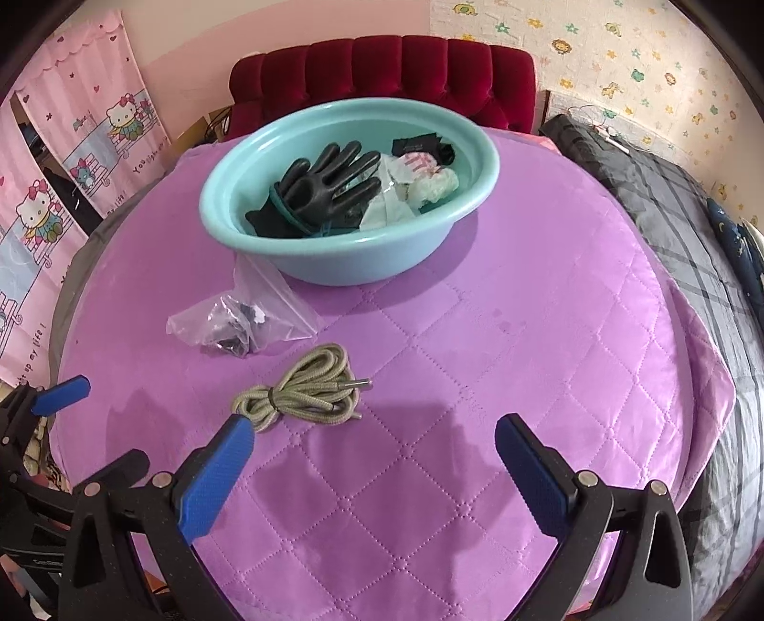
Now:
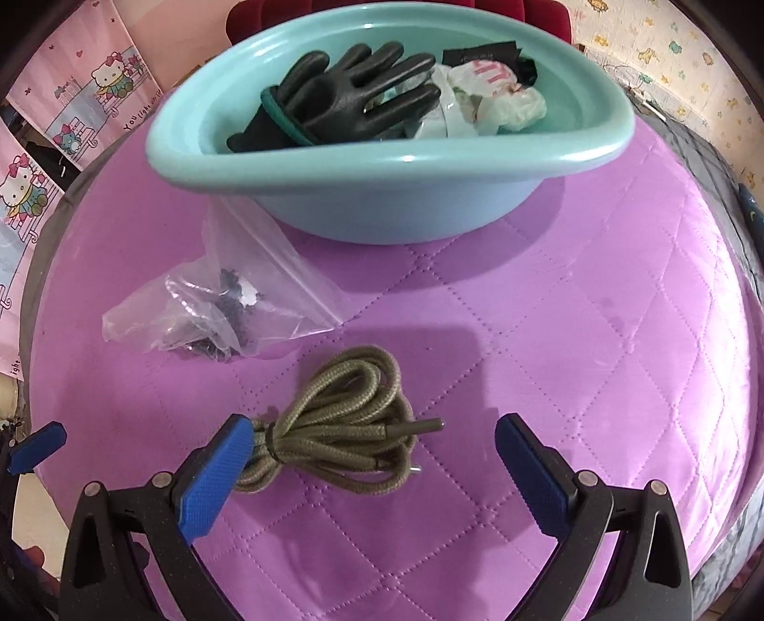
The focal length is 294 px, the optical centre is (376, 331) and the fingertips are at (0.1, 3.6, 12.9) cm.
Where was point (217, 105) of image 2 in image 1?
[239, 185]
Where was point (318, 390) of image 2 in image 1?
[299, 367]
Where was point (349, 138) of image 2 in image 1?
[323, 219]
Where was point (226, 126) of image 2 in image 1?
[245, 203]
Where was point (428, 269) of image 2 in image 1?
[370, 300]
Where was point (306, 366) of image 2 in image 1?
[294, 358]
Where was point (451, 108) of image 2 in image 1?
[389, 191]
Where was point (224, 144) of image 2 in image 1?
[244, 216]
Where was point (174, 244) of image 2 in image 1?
[197, 278]
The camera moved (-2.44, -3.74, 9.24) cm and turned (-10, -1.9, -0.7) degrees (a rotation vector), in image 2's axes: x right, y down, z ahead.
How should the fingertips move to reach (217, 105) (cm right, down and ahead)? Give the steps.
Match in image 1: (239, 185)
Lens distortion: too large to triangulate
Estimated depth ≈ 13.4 cm
Right of the camera ≈ -10.9 cm
Down from the camera ≈ -15.5 cm
From the fingertips = (right, down, depth) − fingertips = (-10.9, -15.5, 13.4) − (0.1, 3.6, 12.9) = (-11.0, -19.1, 0.5) cm
Between the fingers? no
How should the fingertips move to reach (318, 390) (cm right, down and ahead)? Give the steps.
Match in image 1: (299, 367)
Lens distortion: small
Without the rotation = (299, 367) rotated by (10, 1.9, 0.7) degrees = (310, 315)
Shift in y = 315 − 390 = -75 px
Pixels from centre = 315 − 331 = -16 px
Depth = (focal length × move down − pixels from centre × move ahead) / shift = (294 × (-3.74) − (-16) × 9.24) / (-75) = (-1099.56 − (-147.84)) / (-75) = -951.72 / (-75) = 12.7 cm
Right of the camera ≈ -2.6 cm
Down from the camera ≈ 2.7 cm
From the fingertips = (right, down, depth) − fingertips = (-2.6, 2.7, 12.7) − (0.1, 3.6, 12.9) = (-2.7, -0.9, -0.2) cm
Between the fingers? maybe
